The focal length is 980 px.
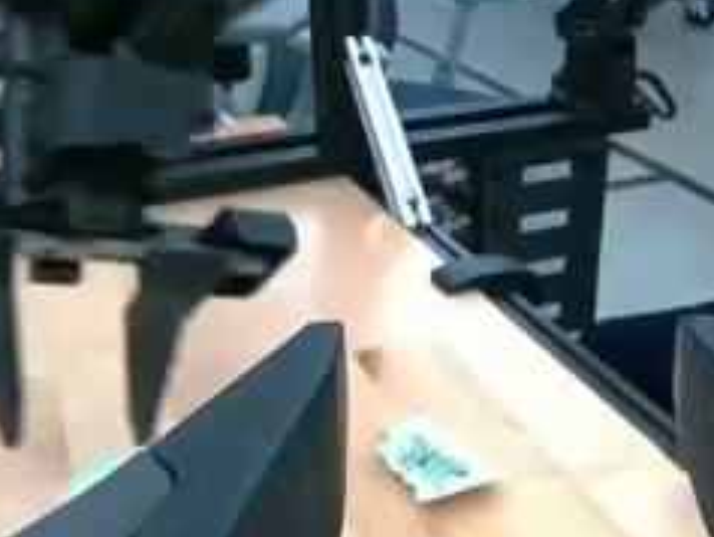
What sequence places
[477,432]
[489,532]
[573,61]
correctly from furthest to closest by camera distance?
1. [573,61]
2. [477,432]
3. [489,532]

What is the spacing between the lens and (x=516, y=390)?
1.526 feet

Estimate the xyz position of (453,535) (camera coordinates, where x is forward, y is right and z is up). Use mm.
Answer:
(379, 37, -101)

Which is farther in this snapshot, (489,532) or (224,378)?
(224,378)

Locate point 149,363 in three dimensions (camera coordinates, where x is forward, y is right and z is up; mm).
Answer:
(395, -81, -37)

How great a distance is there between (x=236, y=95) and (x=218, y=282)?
2.038ft

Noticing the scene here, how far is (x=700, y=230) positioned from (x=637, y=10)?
194.9cm

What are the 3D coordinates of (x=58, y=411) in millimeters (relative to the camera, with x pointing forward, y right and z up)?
(466, -137, -65)

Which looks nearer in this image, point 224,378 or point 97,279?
point 224,378

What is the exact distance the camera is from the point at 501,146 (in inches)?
30.40

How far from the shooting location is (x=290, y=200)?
0.692 meters

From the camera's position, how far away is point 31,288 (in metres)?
0.581

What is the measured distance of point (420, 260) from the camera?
1.960 ft

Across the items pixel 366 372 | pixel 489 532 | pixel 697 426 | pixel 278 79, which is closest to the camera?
pixel 697 426

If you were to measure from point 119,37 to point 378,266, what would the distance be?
9.98 inches

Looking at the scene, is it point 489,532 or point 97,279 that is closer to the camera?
point 489,532

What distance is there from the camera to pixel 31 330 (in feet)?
1.759

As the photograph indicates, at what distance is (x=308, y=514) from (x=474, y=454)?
13.65 inches

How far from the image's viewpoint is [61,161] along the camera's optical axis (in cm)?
37.9

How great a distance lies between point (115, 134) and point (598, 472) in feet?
0.774

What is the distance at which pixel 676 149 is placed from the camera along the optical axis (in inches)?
124.10

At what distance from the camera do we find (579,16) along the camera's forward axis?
773 mm

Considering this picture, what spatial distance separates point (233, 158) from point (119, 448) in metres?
0.324
